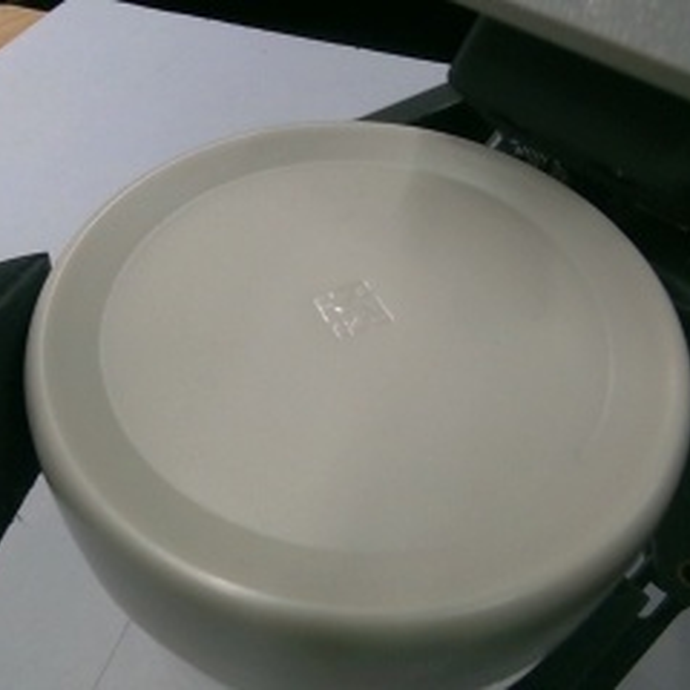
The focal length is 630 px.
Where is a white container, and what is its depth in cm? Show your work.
Position in the image: (357, 375)
Opposite edges: (30, 406), (688, 406)
Apparent size = 688 − 30 = 658 px
True size ≈ 7.5 cm
Distance from the camera = focal length × true size / apparent size = 630 × 7.5 / 658 = 7.2 cm
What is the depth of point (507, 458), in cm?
6.8
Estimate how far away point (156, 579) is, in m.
0.061
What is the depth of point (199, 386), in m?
0.073
